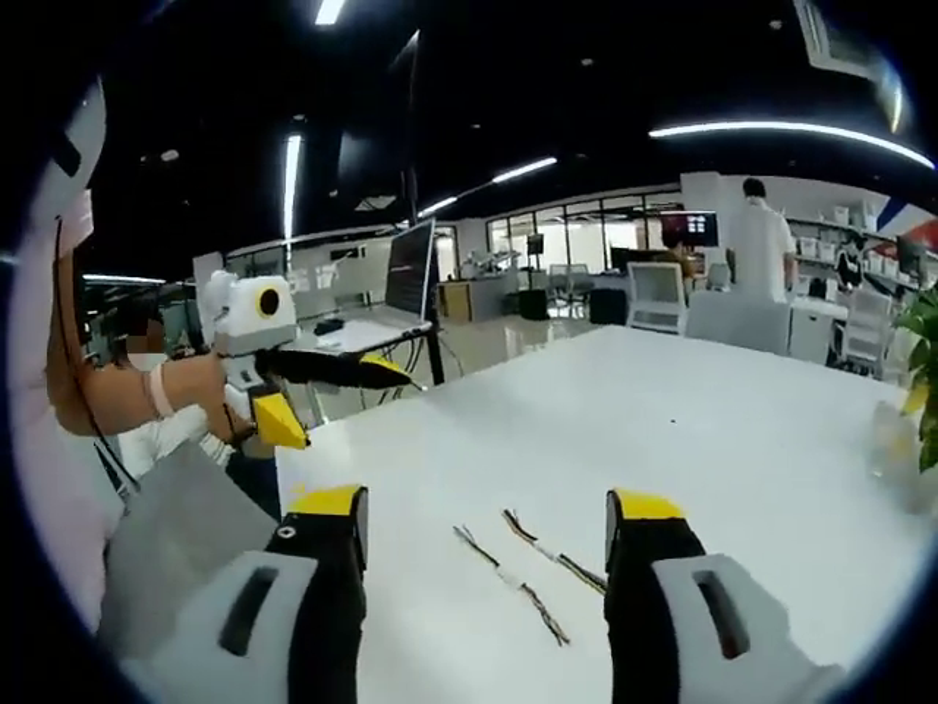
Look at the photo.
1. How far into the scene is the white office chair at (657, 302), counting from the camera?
2028 millimeters
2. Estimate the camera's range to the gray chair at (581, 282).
4961 millimeters
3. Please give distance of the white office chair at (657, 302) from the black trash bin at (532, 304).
2849 millimeters
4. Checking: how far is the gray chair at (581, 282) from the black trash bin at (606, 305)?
1236 millimeters
